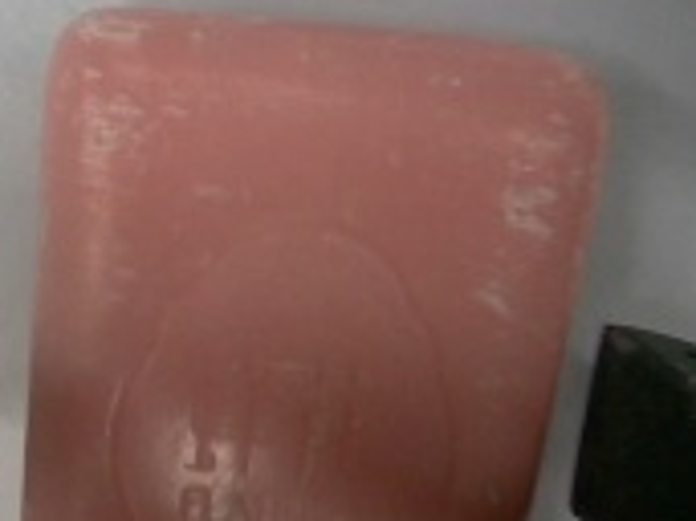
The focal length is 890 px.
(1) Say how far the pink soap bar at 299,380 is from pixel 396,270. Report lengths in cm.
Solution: 1.4 centimeters.
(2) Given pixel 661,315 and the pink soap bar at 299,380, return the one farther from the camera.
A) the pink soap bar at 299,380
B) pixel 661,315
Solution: B
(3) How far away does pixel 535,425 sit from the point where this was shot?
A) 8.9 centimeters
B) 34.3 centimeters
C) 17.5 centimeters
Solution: A
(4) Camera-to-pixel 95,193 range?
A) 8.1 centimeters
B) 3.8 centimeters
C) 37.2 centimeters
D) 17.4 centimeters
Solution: A
